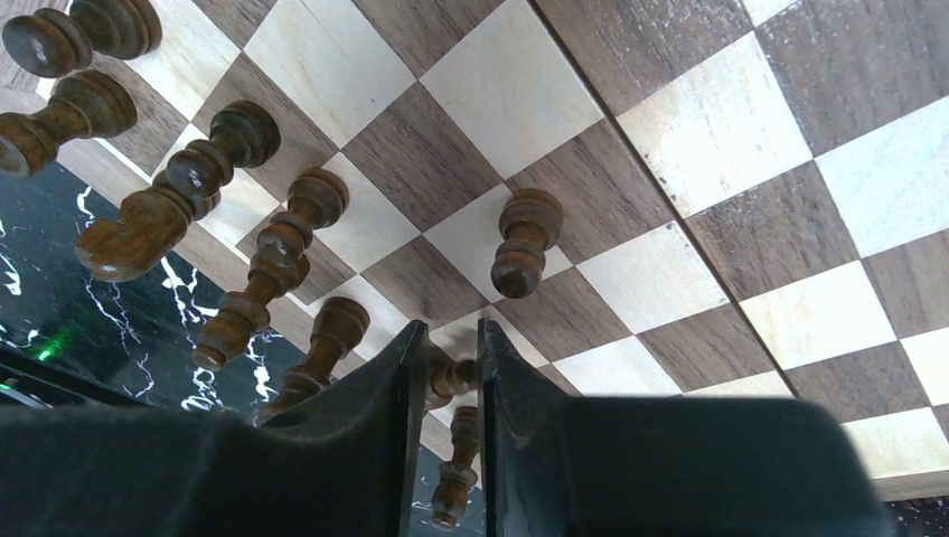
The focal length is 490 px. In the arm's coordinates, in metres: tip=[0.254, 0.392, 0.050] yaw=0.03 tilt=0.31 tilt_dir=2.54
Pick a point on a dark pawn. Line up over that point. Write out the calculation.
Dark pawn: at (110, 27)
Going straight down, the gripper lands at: (455, 316)
Offset right in the picture ≈ -0.071 m
Offset up in the picture ≈ 0.083 m
Picture right, in the arm's axes = (cos(yaw), sin(yaw)) = (cos(0.03), sin(0.03)) = (1.000, 0.030)
Picture up, in the arm's axes = (-sin(yaw), cos(yaw)) = (-0.030, 1.000)
Move = offset right × picture right + offset up × picture up = -0.071 × (1.000, 0.030) + 0.083 × (-0.030, 1.000) = (-0.073, 0.081) m
Goal = tip + move = (0.254, 0.392) + (-0.073, 0.081) = (0.181, 0.473) m
Distance to move = √((-0.073)² + 0.081²) = 0.109 m
Lined up before moving (within 0.02 m)? 0.109 ≥ 0.02, so no
